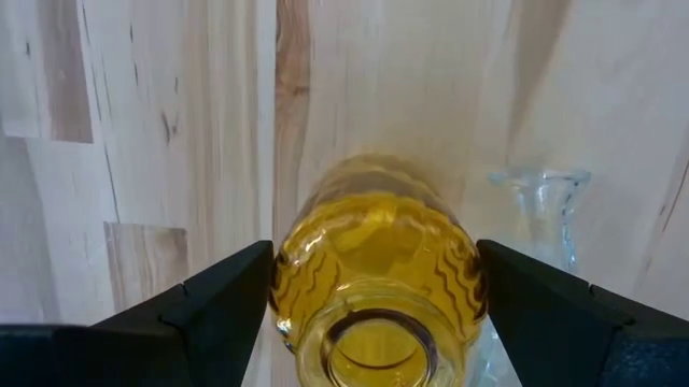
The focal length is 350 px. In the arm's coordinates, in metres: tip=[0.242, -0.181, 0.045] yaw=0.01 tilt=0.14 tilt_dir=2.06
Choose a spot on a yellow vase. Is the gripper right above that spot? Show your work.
Yellow vase: pixel (370, 269)
Spot straight below the gripper: (378, 257)
Gap right in the image ~ -0.003 m
Gap up in the image ~ 0.006 m, ignoring height (the point only appears below the landing spot because of the viewpoint)
Image right, in the arm's axes = (cos(yaw), sin(yaw)) = (cos(0.01), sin(0.01)) = (1.000, 0.010)
Image up, in the arm's axes = (-sin(yaw), cos(yaw)) = (-0.010, 1.000)
Move = gap right * image right + gap up * image up = -0.003 * (1.000, 0.010) + 0.006 * (-0.010, 1.000) = (-0.003, 0.006) m
Target = tip + move = (0.242, -0.181) + (-0.003, 0.006) = (0.239, -0.175) m
Distance to move = sqrt((-0.003)**2 + 0.006**2) = 0.007 m
Lined up (within 0.02 m)? 0.007 < 0.02, so yes
